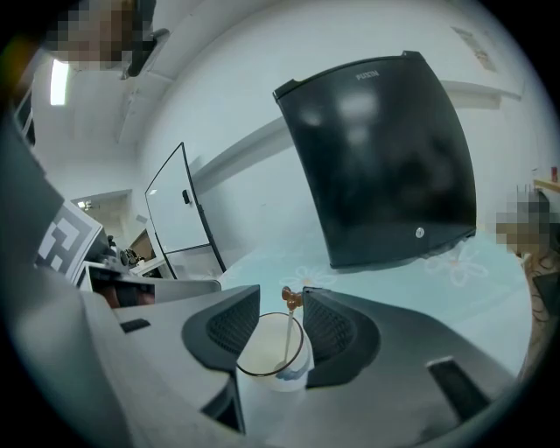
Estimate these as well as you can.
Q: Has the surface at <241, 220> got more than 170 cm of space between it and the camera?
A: Nope.
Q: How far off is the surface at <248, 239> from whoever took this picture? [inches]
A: It's about 47.6 in away.
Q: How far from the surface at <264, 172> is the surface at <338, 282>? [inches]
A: Looks like 35.9 in.
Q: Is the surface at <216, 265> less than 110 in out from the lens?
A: Yep.
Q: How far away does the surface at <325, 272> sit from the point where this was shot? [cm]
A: 33.7 cm.
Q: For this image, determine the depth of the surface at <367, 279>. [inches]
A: Looks like 9.9 in.
